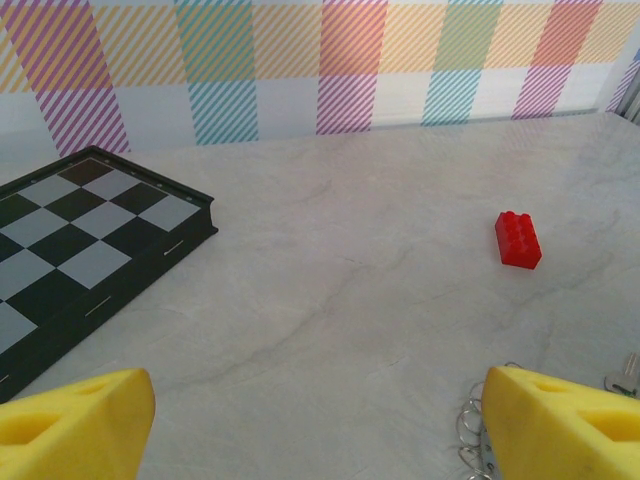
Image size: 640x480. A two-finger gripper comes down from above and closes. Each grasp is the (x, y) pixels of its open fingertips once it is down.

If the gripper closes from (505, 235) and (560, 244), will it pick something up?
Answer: No

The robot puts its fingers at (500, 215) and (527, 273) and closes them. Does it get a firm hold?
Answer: Yes

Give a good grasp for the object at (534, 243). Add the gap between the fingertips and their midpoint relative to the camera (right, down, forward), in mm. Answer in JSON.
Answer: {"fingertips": [[486, 237], [542, 247]], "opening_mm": 56, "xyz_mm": [209, 1, 408]}

